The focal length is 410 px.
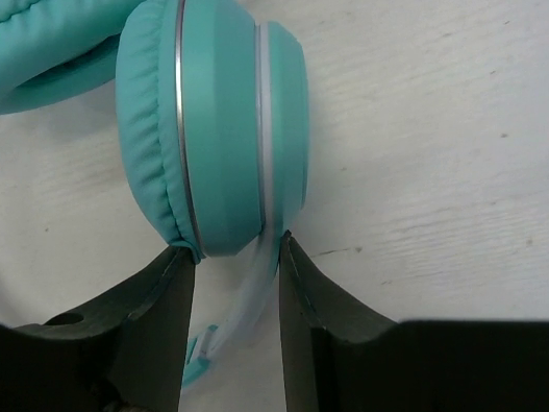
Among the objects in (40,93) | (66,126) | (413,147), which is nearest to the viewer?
(40,93)

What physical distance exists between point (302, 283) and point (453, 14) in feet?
0.415

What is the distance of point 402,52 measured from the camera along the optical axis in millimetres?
164

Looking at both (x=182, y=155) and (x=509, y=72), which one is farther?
(x=509, y=72)

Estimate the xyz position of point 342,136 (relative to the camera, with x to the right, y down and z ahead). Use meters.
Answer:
(0.028, -0.029, 0.172)

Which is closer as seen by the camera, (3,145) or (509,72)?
(509,72)

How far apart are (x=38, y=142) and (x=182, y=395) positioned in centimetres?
14.5

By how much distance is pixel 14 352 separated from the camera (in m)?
0.041

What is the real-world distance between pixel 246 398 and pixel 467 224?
0.128 metres

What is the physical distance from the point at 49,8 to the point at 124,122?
0.044m

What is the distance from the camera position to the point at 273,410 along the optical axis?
0.637ft

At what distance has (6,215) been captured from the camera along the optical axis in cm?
20.4

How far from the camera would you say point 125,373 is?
67 millimetres

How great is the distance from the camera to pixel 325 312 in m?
0.082

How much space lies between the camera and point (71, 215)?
198 mm

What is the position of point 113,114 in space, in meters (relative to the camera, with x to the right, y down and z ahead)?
(-0.076, -0.043, 0.187)

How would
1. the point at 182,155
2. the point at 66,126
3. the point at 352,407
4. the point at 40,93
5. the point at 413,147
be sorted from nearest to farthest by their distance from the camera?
1. the point at 352,407
2. the point at 182,155
3. the point at 40,93
4. the point at 413,147
5. the point at 66,126

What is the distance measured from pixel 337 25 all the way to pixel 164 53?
88 mm

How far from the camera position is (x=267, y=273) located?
0.509 feet

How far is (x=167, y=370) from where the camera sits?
99 millimetres

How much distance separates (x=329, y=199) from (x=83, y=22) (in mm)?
112

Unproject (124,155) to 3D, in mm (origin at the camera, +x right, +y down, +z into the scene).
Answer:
(-42, -14, 113)

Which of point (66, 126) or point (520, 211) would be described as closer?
point (520, 211)
